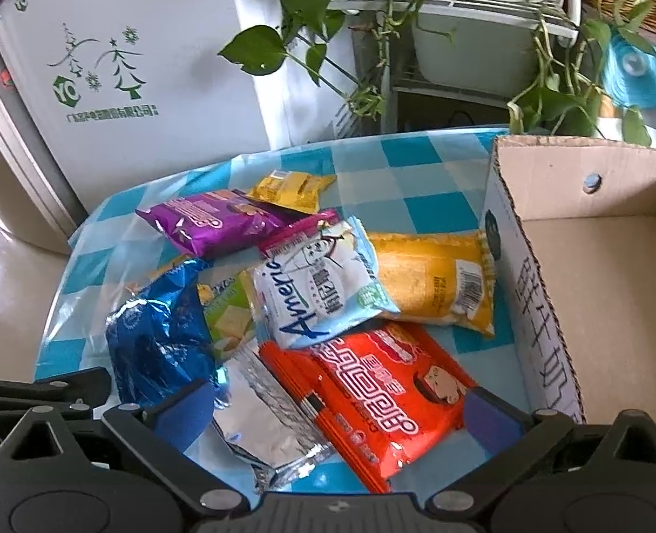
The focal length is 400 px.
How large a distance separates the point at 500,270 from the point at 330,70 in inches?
15.53

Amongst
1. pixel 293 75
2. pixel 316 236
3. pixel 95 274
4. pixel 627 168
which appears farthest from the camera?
pixel 293 75

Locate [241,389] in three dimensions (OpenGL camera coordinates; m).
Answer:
(-0.048, -0.067, -0.211)

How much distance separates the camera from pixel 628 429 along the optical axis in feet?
0.21

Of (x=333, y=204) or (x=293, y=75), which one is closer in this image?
(x=333, y=204)

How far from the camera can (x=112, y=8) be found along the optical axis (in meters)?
0.33

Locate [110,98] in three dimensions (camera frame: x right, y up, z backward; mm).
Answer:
(-292, 227, -447)

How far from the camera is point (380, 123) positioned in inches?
25.14

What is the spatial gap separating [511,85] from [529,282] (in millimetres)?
474

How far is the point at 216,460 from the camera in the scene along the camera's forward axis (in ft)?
0.71

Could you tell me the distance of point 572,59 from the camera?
305mm

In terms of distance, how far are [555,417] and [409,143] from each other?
390 mm

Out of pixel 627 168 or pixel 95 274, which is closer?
pixel 627 168

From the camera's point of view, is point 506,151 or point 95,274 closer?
point 506,151

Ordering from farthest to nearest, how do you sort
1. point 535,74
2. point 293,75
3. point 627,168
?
point 535,74 > point 293,75 > point 627,168

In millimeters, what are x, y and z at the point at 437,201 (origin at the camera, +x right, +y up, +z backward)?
(98, 59, -349)

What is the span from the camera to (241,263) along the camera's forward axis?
0.32 meters

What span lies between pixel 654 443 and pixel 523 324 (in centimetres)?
17.4

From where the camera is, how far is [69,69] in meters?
0.42

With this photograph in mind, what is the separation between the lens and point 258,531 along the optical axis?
0.05 m

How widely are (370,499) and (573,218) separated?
1.041ft

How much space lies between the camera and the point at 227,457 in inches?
8.52

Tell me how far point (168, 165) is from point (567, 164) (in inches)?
18.88
